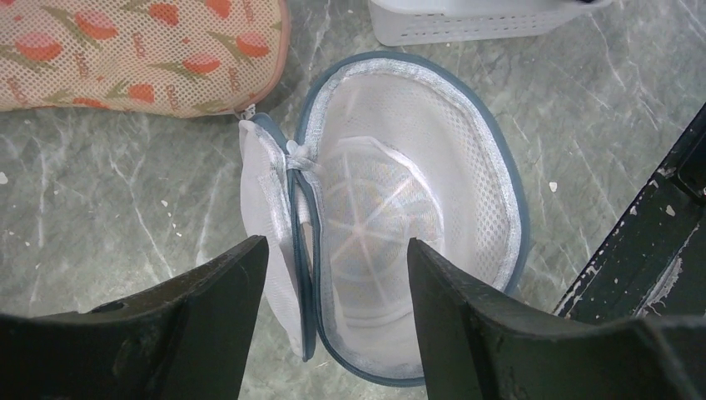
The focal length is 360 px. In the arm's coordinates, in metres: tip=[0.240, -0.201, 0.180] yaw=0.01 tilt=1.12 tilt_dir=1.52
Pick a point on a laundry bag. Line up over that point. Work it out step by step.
Laundry bag: at (393, 171)
Spot straight below the gripper: (323, 266)
Gap right in the image ≈ 0.063 m
Gap up in the image ≈ 0.087 m
Image right, in the arm's axes = (cos(yaw), sin(yaw)) = (cos(0.01), sin(0.01)) = (1.000, 0.010)
Image up, in the arm's axes = (-sin(yaw), cos(yaw)) = (-0.010, 1.000)
Move = gap right · image right + gap up · image up = 0.063 · (1.000, 0.010) + 0.087 · (-0.010, 1.000) = (0.062, 0.088) m
Goal = tip + move = (0.240, -0.201) + (0.062, 0.088) = (0.302, -0.113) m
Length of the move = √(0.062² + 0.088²) = 0.108 m
Lined up before moving (within 0.02 m)? 0.108 ≥ 0.02, so no
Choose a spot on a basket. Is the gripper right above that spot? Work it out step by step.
Basket: at (418, 21)
Spot straight below the gripper: (323, 266)
Gap right in the image ≈ 0.073 m
Gap up in the image ≈ 0.202 m
Image right, in the arm's axes = (cos(yaw), sin(yaw)) = (cos(0.01), sin(0.01)) = (1.000, 0.010)
Image up, in the arm's axes = (-sin(yaw), cos(yaw)) = (-0.010, 1.000)
Move = gap right · image right + gap up · image up = 0.073 · (1.000, 0.010) + 0.202 · (-0.010, 1.000) = (0.071, 0.203) m
Goal = tip + move = (0.240, -0.201) + (0.071, 0.203) = (0.311, 0.002) m
Length of the move = √(0.071² + 0.203²) = 0.215 m
Lined up (within 0.02 m)? 0.215 ≥ 0.02, so no
